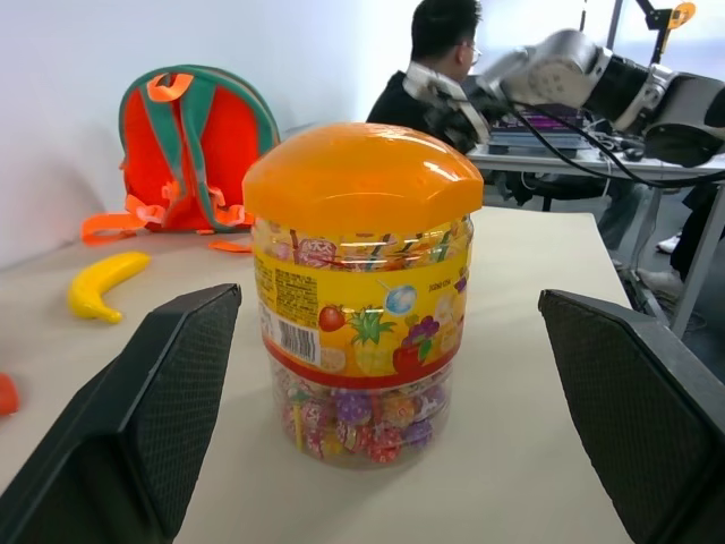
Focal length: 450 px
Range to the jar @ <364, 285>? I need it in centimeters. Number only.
21.8

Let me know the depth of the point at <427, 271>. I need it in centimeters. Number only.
22.2

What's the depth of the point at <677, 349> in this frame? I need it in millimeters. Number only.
67

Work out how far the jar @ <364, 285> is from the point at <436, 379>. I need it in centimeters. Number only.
7.7

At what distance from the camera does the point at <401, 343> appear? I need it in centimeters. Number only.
23.1

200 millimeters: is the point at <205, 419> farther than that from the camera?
no

